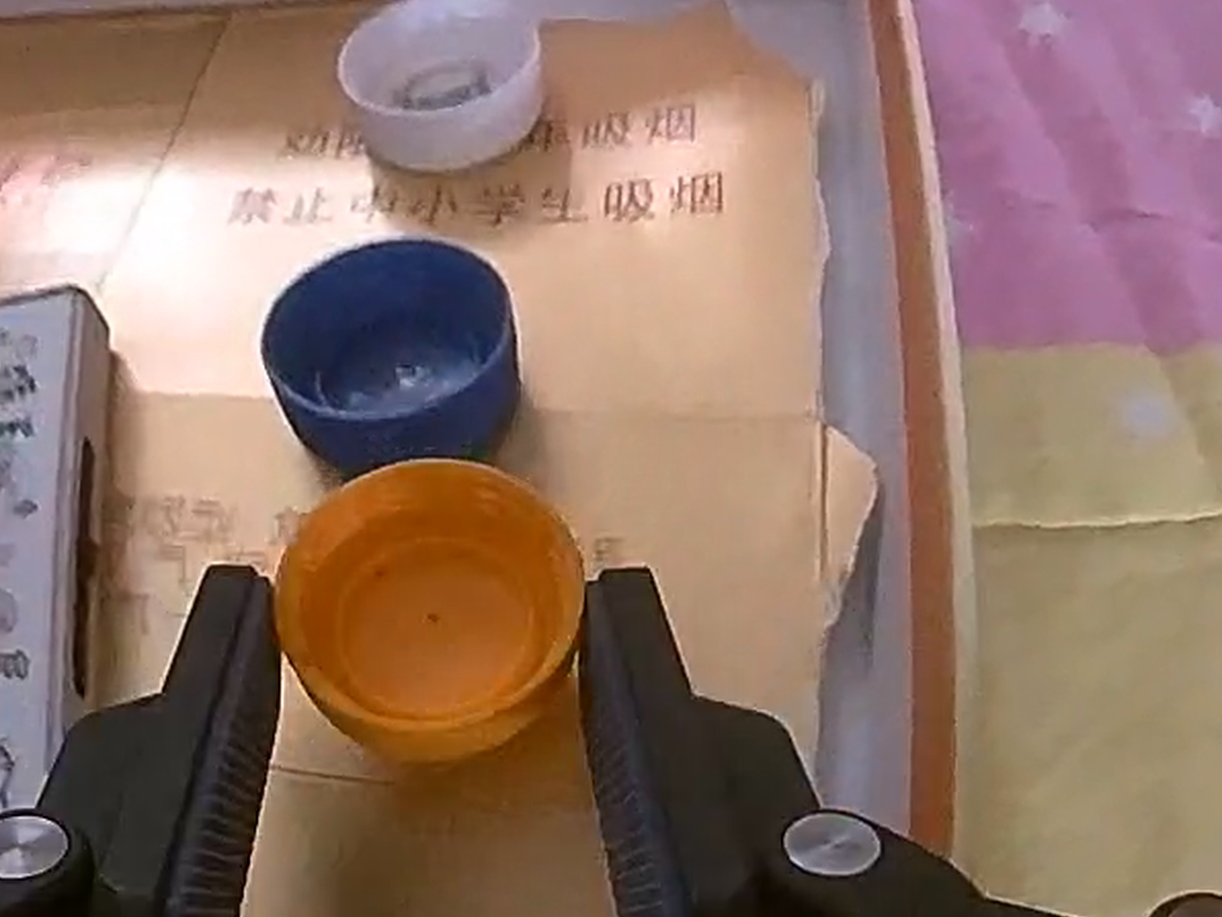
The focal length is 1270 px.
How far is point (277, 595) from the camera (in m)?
0.12
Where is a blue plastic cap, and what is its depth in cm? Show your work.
Pixel: (386, 347)
Opposite edges: (264, 367), (513, 340)
Size in the image = √((513 - 264)² + (367 - 340)²) = 250 px
Actual size ≈ 3.0 cm
Depth = focal length · actual size / size in the image = 1270 · 3.0 / 250 = 15.2 cm
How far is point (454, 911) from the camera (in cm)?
11.9
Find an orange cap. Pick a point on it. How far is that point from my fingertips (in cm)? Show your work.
Where the fingertips would meet: at (448, 625), depth ≈ 12.9 cm
Orange cap: at (433, 589), depth ≈ 12.9 cm
Ahead = object depth - fingertip depth = 12.9 - 12.9 = 0.0 cm
Right of the fingertips ≈ -0.2 cm
Down from the fingertips ≈ -0.4 cm
Straight-line distance = √(ahead² + right² + down²) = √(0.0² + (-0.2)² + (-0.4)²) = 0.4 cm
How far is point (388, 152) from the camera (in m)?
0.19
